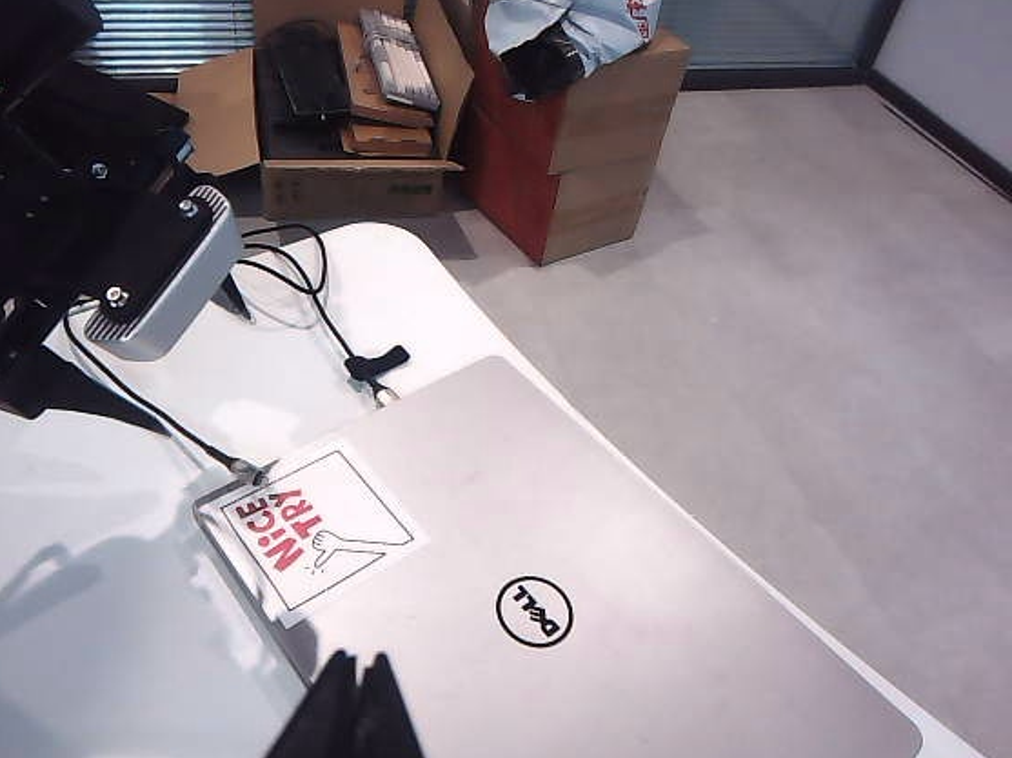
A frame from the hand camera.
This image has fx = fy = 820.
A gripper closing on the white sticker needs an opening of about 93 millimeters.
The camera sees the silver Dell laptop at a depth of 416 millimeters.
